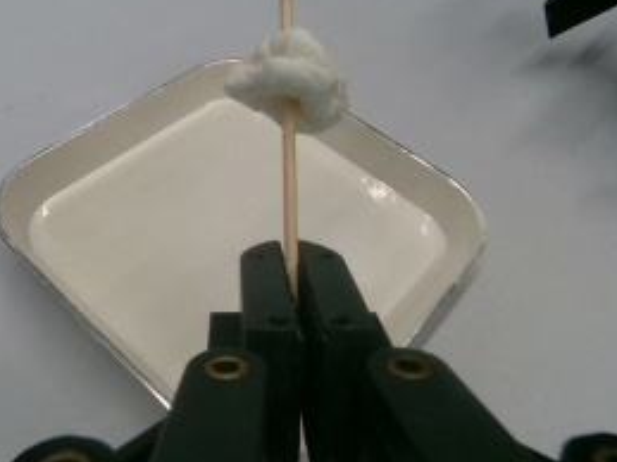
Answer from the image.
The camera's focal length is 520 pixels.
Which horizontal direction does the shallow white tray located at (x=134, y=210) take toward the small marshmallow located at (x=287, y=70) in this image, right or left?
right

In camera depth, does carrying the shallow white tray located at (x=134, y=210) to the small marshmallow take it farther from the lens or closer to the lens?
closer

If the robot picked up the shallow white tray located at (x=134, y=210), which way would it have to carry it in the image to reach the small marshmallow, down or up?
up

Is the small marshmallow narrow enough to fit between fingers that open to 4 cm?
yep

